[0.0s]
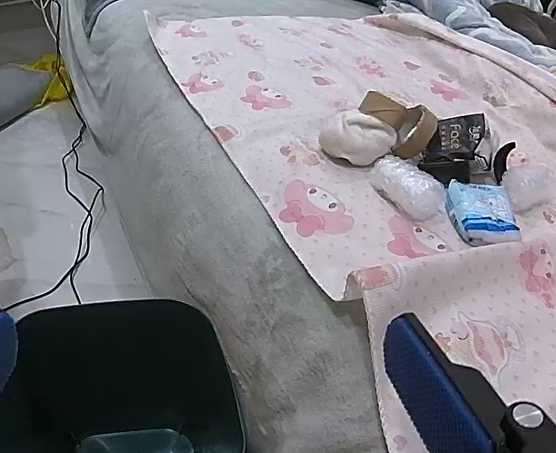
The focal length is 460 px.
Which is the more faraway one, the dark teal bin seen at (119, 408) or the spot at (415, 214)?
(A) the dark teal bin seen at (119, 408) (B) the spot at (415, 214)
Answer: (A)
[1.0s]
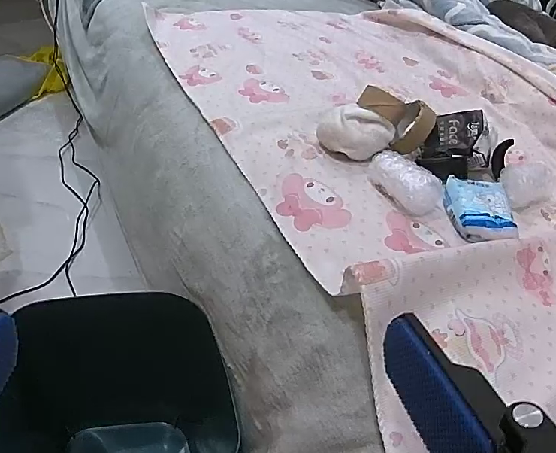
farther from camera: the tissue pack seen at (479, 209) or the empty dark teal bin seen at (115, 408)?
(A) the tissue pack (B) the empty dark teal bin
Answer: (B)
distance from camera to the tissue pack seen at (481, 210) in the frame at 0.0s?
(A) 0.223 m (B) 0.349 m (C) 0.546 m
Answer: (B)
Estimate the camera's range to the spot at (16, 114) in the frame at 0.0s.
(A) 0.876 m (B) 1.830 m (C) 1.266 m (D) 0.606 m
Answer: (C)
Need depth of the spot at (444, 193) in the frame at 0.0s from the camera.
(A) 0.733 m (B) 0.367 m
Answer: (B)
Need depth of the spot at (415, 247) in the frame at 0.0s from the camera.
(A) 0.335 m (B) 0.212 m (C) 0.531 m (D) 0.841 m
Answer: (A)
